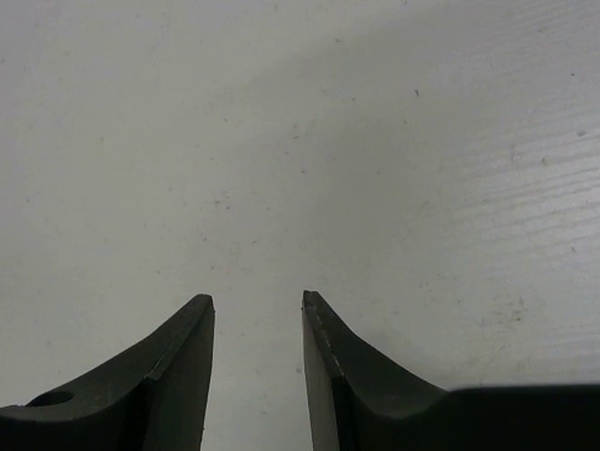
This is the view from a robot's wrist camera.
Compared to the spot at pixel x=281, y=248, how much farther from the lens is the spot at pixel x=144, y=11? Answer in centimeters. 6.3 centimeters
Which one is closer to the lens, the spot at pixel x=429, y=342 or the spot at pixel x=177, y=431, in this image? The spot at pixel x=177, y=431
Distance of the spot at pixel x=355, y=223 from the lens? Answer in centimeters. 21.1 centimeters
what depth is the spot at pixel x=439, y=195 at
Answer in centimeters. 19.6 centimeters
